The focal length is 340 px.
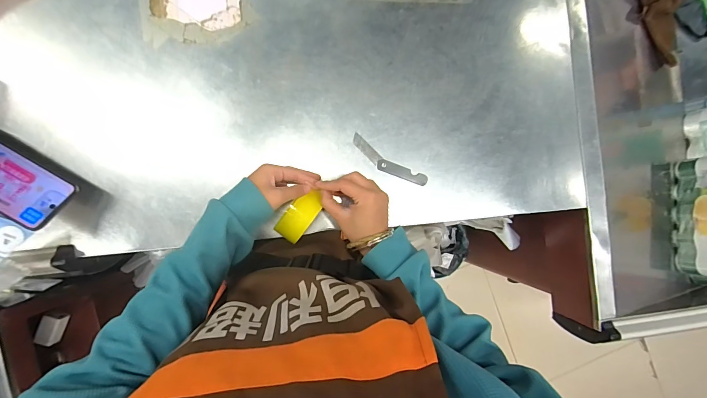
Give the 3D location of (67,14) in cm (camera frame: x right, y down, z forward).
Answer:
(-43.1, -27.8, 50.6)

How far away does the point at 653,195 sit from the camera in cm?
71.5

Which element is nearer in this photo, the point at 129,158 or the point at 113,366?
the point at 113,366

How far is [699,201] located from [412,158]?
591 mm

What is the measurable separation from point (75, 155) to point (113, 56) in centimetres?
16.1

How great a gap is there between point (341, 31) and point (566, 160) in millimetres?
456

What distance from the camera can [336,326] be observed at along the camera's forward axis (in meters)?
0.28

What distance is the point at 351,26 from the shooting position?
1.805ft

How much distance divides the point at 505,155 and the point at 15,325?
0.83m

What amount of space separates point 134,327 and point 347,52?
0.47 meters

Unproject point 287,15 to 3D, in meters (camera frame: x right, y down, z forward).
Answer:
(-0.106, -0.298, 0.542)

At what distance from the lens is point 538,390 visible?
0.31 m

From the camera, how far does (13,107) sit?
501mm

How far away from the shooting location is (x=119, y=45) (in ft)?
1.68

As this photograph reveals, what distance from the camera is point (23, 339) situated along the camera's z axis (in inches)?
20.85

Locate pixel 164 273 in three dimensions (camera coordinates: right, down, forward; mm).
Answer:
(-206, 81, 367)

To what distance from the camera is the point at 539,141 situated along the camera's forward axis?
595mm

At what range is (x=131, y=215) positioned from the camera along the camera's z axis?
0.51 meters

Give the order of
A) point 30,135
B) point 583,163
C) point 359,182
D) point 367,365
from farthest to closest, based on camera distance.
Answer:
point 583,163 → point 30,135 → point 359,182 → point 367,365

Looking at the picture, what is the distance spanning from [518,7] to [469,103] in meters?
0.20

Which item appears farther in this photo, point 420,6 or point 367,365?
point 420,6

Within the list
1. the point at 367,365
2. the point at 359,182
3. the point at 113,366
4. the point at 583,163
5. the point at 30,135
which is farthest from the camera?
the point at 583,163

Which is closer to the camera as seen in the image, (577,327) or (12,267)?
(12,267)
